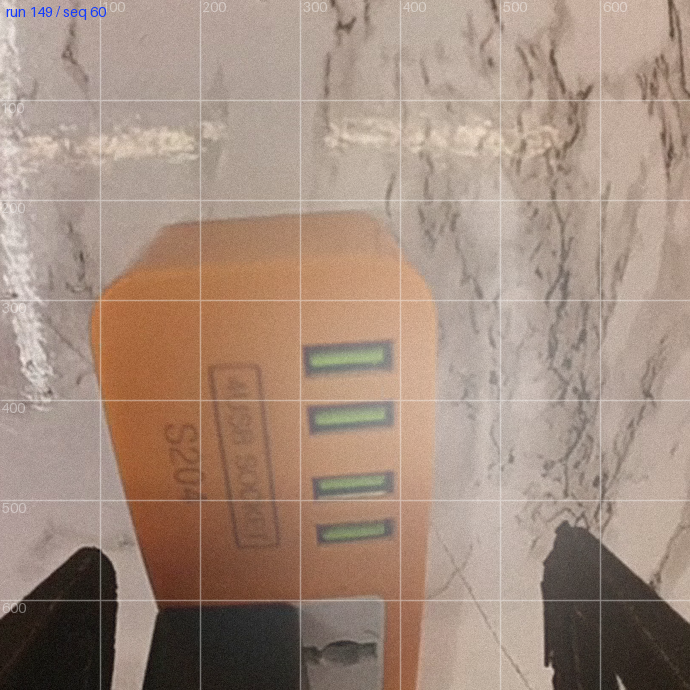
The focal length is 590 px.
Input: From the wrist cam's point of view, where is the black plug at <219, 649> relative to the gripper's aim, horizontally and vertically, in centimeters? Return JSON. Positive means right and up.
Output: {"right_cm": -1.7, "up_cm": -0.3}
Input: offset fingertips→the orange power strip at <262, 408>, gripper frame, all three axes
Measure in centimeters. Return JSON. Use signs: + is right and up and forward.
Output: {"right_cm": -0.9, "up_cm": 3.6, "forward_cm": 0.4}
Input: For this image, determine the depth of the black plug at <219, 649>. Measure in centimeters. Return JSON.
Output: {"answer_cm": 8.4}
